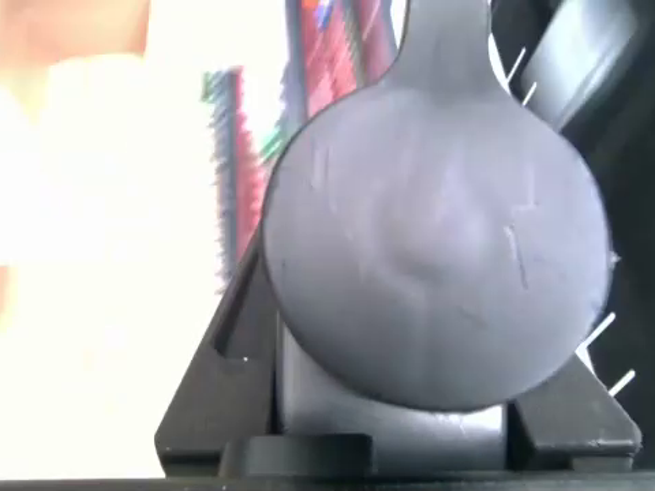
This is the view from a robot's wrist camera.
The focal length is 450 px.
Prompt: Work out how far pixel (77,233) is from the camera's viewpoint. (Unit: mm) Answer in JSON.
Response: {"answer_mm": 639}

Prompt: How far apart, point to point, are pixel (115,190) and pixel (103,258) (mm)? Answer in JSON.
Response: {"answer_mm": 119}

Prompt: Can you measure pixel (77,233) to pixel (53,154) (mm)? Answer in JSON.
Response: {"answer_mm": 160}

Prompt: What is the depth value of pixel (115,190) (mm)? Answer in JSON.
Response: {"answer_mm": 687}

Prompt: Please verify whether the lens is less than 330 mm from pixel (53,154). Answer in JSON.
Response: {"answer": false}

